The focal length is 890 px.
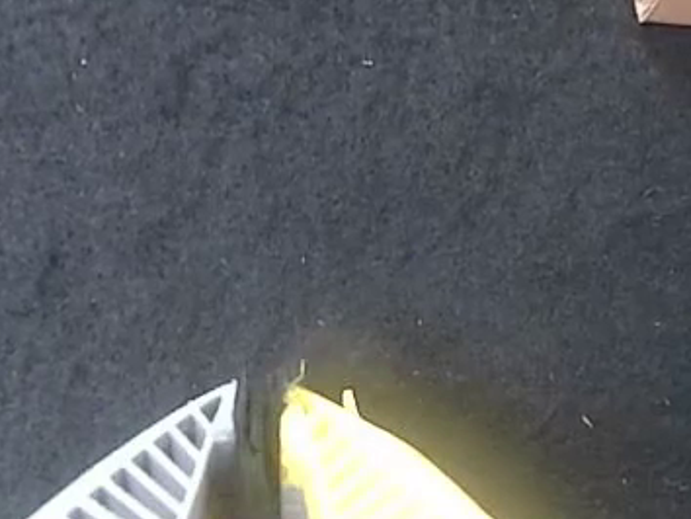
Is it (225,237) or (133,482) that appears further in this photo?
(225,237)

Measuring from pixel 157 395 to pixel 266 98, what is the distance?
0.186 feet

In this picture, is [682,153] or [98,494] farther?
[682,153]

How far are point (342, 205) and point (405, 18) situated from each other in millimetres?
38

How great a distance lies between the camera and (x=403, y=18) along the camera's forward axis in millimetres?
166

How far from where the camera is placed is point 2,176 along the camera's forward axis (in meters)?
0.158

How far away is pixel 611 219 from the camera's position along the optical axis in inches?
6.17

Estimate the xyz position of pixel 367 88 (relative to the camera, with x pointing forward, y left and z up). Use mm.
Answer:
(163, -4, 31)

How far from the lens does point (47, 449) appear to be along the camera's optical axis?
14.6 cm

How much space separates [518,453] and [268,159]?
6.7 cm

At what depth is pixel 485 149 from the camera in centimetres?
16.0

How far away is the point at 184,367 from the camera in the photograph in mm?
149

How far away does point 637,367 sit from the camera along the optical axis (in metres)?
0.150

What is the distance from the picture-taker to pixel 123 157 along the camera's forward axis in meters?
0.159

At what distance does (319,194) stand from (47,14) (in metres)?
0.062

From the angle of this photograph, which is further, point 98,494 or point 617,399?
point 617,399

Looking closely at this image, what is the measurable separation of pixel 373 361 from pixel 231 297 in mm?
27

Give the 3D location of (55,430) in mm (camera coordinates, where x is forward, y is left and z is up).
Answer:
(147, 48, -29)

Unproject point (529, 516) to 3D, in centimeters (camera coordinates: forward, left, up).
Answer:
(14.4, -3.0, -4.2)

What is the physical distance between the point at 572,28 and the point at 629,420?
0.072m

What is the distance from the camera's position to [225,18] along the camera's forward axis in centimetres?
16.6
